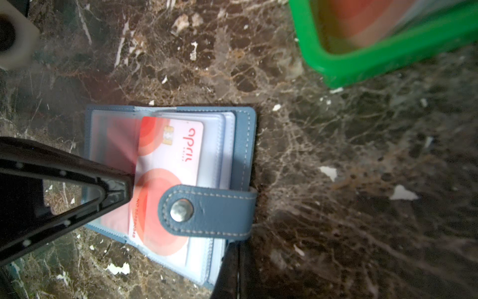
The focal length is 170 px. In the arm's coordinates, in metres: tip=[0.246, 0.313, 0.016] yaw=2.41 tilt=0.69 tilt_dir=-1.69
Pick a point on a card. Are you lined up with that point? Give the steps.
Card: pixel (168, 160)
Where the gripper would land if lowered straight down: (237, 249)
Offset right in the picture ≈ -0.046 m
Offset up in the picture ≈ 0.047 m
Picture right, in the arm's axes = (cos(yaw), sin(yaw)) = (cos(2.41), sin(2.41)) = (-0.744, 0.668)
Picture up, in the arm's axes = (-sin(yaw), cos(yaw)) = (-0.668, -0.744)
Move = offset right × picture right + offset up × picture up = -0.046 × (-0.744, 0.668) + 0.047 × (-0.668, -0.744) = (0.003, -0.066) m
Goal = tip + move = (0.246, 0.313) + (0.003, -0.066) = (0.249, 0.247) m
Distance to move = √(0.003² + (-0.066)²) = 0.066 m
Lined up (within 0.02 m)? 0.066 ≥ 0.02, so no
